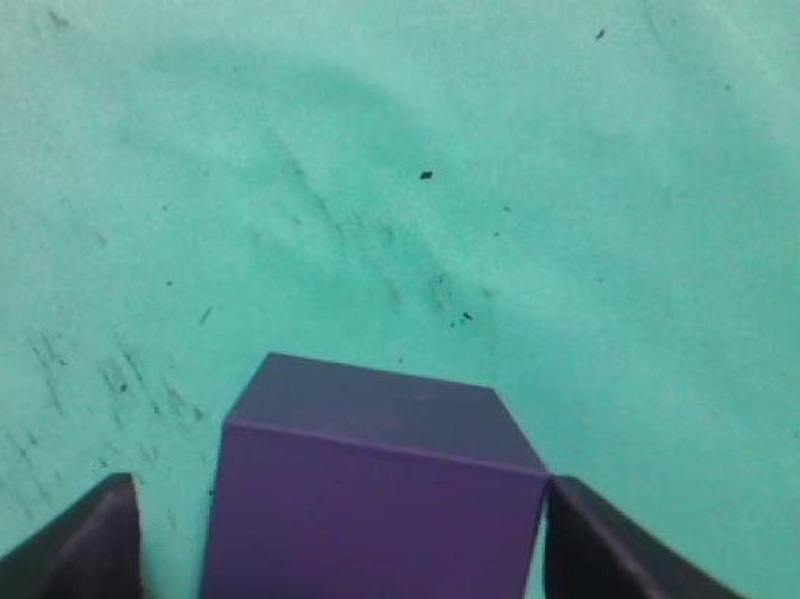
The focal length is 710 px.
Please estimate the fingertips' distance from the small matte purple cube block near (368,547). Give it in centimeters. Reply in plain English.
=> From the end effector fingertips to the small matte purple cube block near (368,547) it is 1.4 centimeters.
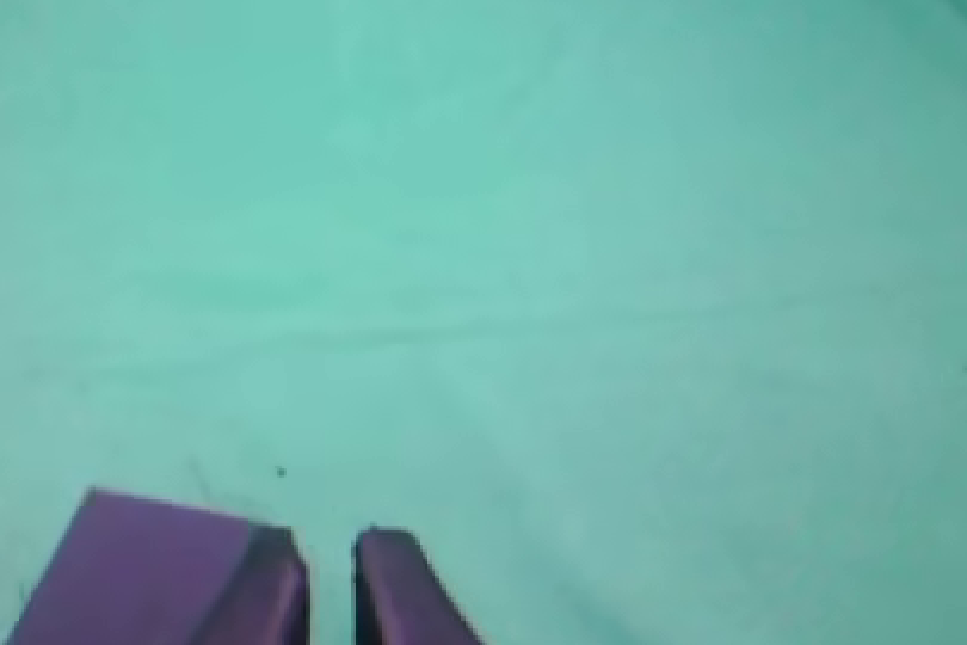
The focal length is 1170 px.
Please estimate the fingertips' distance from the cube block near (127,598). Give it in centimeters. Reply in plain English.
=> From the end effector fingertips to the cube block near (127,598) it is 19.7 centimeters.
